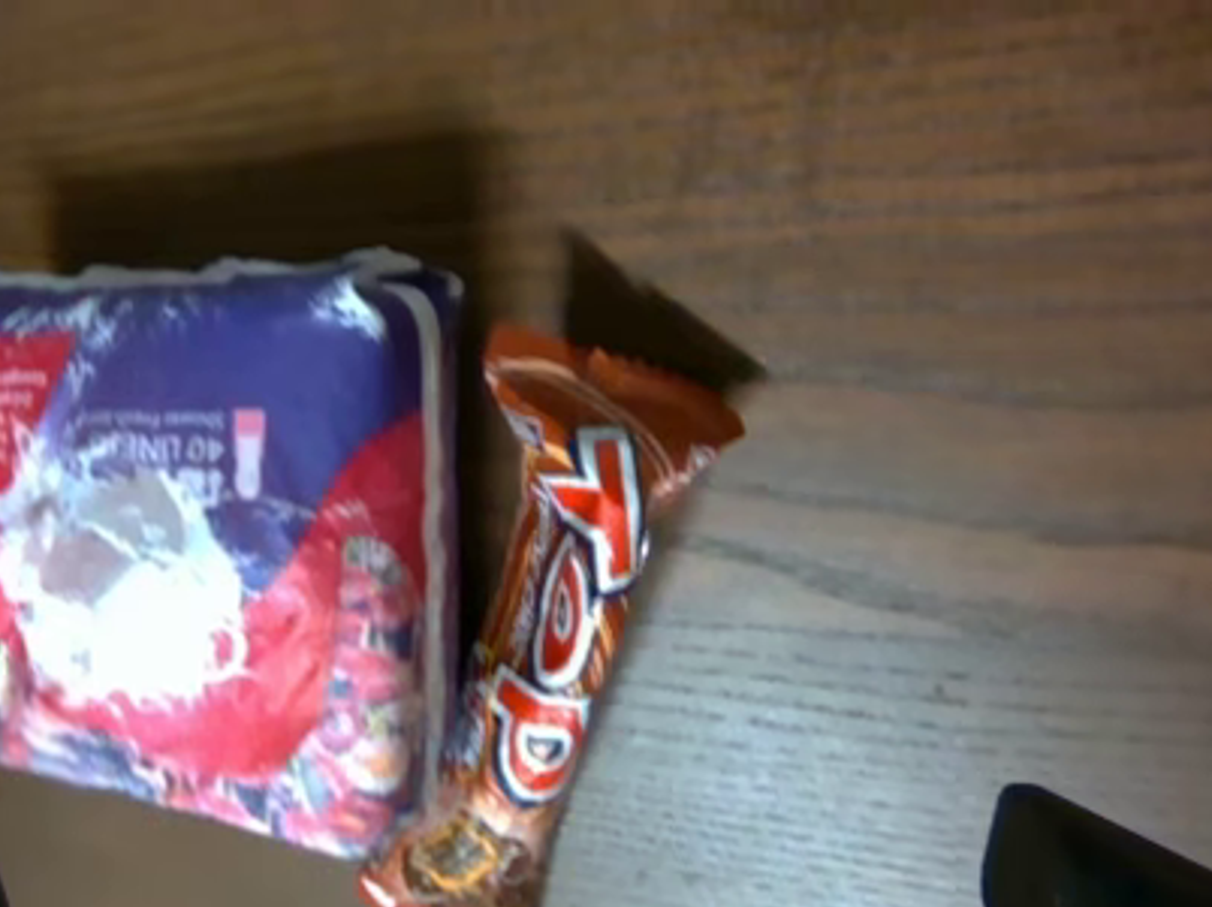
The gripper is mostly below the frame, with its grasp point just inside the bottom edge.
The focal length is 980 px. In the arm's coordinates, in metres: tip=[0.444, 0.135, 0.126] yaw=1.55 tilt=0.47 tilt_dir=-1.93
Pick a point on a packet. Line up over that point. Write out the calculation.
Packet: at (625, 432)
Spot straight below the gripper: (735, 548)
Error right in the picture ≈ -0.018 m
Error up in the picture ≈ 0.029 m
Picture right, in the arm's axes = (cos(yaw), sin(yaw)) = (cos(1.55), sin(1.55)) = (0.021, 1.000)
Picture up, in the arm's axes = (-sin(yaw), cos(yaw)) = (-1.000, 0.021)
Move = error right * picture right + error up * picture up = -0.018 * (0.021, 1.000) + 0.029 * (-1.000, 0.021) = (-0.029, -0.017) m
New position = tip + move = (0.444, 0.135) + (-0.029, -0.017) = (0.415, 0.118) m
Distance to move = sqrt((-0.029)^2 + (-0.017)^2) = 0.034 m
Lined up already (within 0.02 m)? 0.034 >= 0.02, so no
